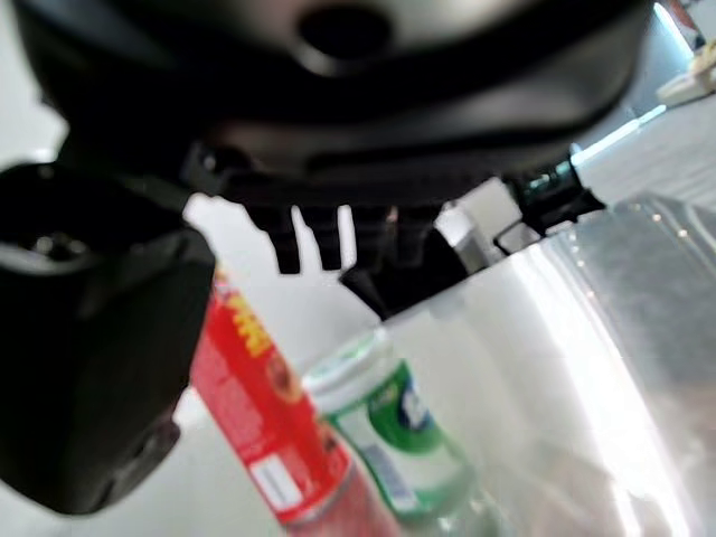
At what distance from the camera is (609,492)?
0.099m

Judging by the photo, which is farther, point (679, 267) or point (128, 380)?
point (679, 267)

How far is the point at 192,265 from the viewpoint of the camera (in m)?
0.065

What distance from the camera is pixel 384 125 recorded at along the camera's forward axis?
0.161 feet

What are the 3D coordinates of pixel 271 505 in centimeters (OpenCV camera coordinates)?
(-4.7, 13.9, 20.7)

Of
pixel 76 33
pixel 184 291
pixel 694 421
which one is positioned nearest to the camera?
pixel 76 33

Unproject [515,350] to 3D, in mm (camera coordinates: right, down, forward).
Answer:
(108, 47, 218)

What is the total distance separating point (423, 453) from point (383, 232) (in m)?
0.106

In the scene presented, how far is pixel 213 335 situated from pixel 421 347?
0.689 feet

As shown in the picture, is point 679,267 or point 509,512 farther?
point 679,267

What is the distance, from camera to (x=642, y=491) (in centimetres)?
9.3

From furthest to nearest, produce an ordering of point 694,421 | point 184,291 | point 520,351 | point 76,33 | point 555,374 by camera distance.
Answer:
point 520,351 → point 555,374 → point 694,421 → point 184,291 → point 76,33

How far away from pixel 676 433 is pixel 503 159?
0.111 m

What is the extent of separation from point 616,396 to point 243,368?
192 millimetres

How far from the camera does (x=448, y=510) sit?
133 millimetres

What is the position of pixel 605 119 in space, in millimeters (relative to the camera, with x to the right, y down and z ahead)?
(40, -25, 52)

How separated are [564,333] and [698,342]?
0.072m

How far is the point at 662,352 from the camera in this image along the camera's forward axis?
5.30 inches

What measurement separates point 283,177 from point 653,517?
0.125m

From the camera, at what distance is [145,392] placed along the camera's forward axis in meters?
0.065

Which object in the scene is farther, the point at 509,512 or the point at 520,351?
the point at 520,351

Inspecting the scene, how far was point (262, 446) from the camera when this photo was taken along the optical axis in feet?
0.685

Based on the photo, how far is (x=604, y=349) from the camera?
0.161 m
